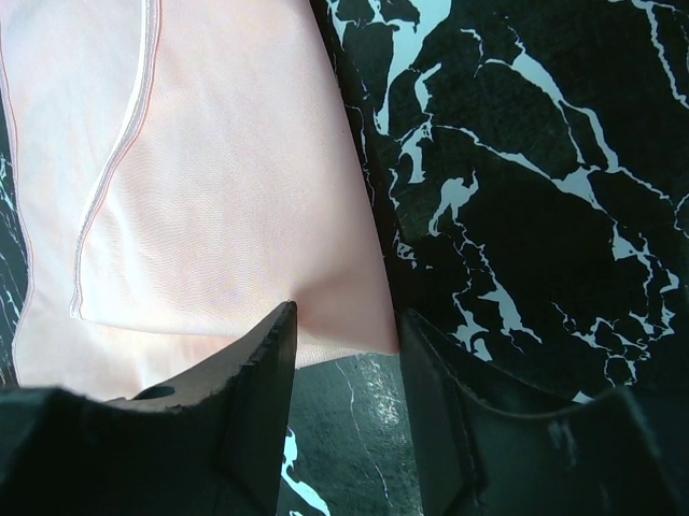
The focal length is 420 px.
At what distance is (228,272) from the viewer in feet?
0.578

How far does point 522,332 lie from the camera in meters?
0.131

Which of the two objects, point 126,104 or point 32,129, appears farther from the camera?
point 32,129

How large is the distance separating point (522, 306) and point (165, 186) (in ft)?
0.515

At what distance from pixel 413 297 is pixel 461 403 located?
7.9 cm

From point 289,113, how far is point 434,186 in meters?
0.058

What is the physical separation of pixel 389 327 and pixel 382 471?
0.074 m

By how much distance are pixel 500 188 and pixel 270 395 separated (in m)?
0.087

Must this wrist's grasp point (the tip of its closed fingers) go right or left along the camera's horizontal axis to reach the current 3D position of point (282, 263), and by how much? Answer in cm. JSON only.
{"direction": "left", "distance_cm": 2.4}

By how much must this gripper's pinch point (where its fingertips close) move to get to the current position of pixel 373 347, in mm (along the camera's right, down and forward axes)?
(10, 11, 0)

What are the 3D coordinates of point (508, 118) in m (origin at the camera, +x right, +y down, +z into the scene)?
(0.045, -0.040, 0.118)

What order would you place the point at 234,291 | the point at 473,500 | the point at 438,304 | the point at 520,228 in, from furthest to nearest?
1. the point at 234,291
2. the point at 438,304
3. the point at 520,228
4. the point at 473,500

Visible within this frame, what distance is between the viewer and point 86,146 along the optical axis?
0.768 ft

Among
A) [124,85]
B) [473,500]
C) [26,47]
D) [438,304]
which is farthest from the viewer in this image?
[26,47]

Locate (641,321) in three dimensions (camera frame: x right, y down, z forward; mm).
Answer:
(79, 16, 112)

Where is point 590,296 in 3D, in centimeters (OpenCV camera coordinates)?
(6.8, 0.9, 11.7)

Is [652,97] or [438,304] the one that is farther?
[438,304]

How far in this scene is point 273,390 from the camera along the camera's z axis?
0.112 metres

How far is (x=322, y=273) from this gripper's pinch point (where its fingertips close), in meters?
0.018

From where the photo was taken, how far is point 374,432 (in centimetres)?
17.5

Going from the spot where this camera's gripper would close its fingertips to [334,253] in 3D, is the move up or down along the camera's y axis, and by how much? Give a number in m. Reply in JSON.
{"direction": "up", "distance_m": 0.023}

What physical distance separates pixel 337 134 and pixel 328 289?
5.4 cm

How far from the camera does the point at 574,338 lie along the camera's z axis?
0.402ft

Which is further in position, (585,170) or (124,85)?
(124,85)

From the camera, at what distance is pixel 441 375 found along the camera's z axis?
0.086 meters

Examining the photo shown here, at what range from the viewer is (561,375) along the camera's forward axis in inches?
5.01

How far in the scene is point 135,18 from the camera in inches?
7.37
